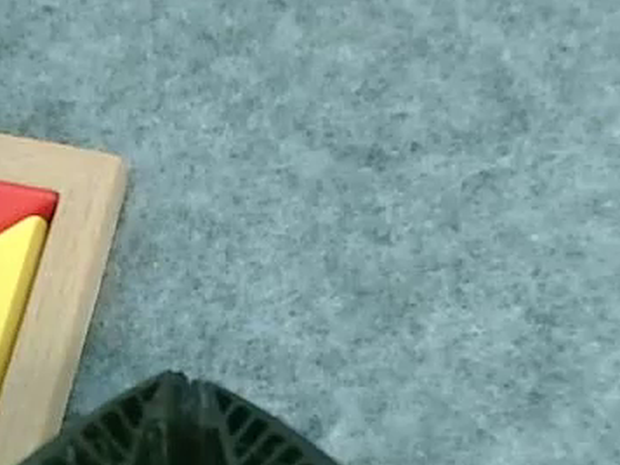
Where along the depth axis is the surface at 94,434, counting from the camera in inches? 4.2
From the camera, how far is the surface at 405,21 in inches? 6.6
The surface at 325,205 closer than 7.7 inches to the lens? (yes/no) Yes.
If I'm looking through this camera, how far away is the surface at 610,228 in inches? 6.1
